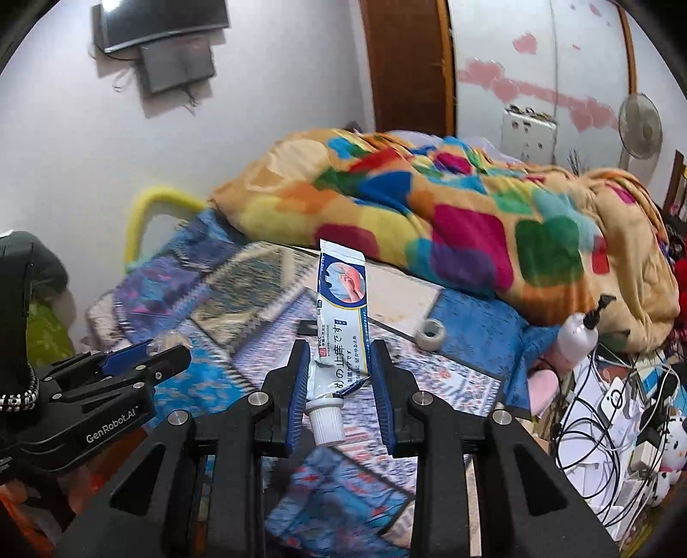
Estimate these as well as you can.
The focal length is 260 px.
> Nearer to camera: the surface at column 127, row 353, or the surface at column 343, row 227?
the surface at column 127, row 353
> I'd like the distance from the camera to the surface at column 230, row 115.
122.8 centimeters
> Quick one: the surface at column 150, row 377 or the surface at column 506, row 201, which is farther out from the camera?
the surface at column 506, row 201
